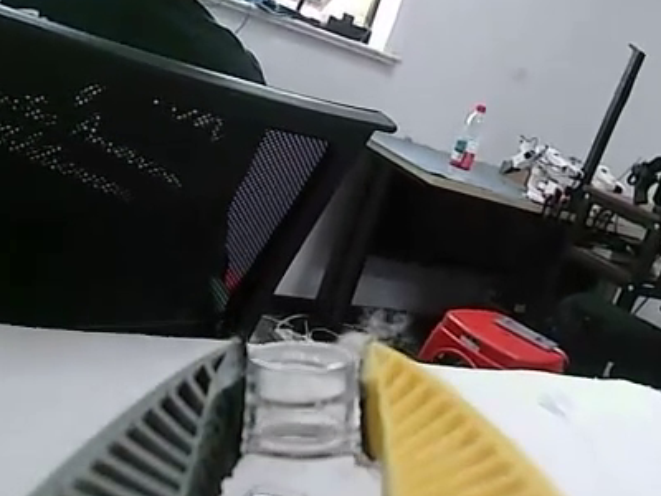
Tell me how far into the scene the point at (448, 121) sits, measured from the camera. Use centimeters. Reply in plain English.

Close to 246 centimetres.

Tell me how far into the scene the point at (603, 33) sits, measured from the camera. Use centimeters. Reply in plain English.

Close to 252 centimetres.

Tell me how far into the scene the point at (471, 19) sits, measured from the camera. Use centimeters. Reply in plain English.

Close to 235 centimetres.

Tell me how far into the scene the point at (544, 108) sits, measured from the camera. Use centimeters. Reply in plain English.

Close to 255 centimetres.

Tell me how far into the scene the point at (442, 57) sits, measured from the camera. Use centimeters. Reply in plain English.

Close to 237 centimetres.

